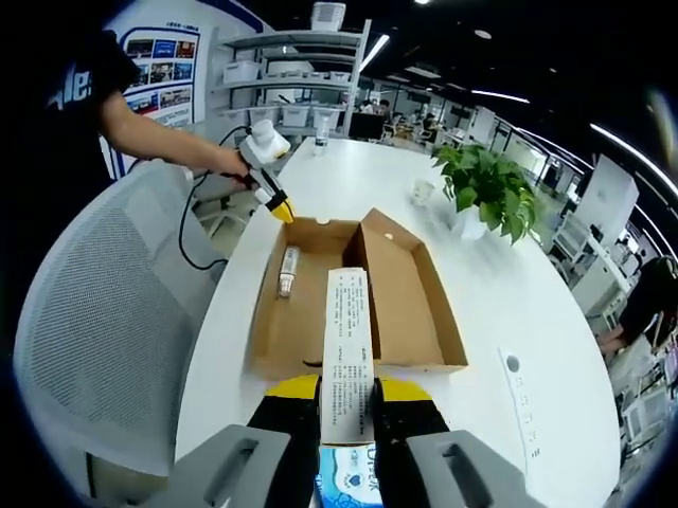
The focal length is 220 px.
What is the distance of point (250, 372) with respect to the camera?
0.942 feet

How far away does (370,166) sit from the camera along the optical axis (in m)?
1.01

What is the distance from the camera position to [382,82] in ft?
14.67

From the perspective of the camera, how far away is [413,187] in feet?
2.94

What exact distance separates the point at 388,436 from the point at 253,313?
34.9 centimetres

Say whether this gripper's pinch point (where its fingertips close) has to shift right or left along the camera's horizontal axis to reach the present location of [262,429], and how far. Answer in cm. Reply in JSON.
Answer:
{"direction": "left", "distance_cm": 4.1}

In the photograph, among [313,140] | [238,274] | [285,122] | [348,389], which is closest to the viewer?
[348,389]

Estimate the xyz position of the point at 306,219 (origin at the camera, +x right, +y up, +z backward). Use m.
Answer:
(-0.082, 0.106, -0.430)

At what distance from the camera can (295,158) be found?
97.3 centimetres

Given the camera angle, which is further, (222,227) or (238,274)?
(222,227)

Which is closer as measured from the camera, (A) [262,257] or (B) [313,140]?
(A) [262,257]

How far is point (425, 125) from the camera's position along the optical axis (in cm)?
473.2

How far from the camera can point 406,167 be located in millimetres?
1113

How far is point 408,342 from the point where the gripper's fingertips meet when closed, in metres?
0.19

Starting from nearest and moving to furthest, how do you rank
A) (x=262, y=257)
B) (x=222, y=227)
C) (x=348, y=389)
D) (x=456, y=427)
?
(x=348, y=389), (x=456, y=427), (x=262, y=257), (x=222, y=227)

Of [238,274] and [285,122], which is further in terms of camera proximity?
[285,122]

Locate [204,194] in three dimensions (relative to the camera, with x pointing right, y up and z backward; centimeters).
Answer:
(-102.4, 56.4, -129.4)

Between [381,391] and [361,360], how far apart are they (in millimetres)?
24

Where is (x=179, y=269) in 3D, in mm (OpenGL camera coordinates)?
(-298, 6, -315)

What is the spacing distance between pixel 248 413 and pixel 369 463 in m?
0.17

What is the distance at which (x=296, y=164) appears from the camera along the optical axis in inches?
35.55

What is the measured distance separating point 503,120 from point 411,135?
9.738ft

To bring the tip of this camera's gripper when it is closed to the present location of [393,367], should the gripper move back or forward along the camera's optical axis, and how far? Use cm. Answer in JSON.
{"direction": "forward", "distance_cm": 11.5}

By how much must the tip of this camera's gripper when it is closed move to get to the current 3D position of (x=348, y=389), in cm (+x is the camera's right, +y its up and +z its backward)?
(-1.1, -0.4, 2.5)

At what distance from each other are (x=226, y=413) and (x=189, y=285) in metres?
0.23

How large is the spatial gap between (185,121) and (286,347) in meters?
2.43

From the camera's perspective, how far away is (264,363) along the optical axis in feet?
0.77
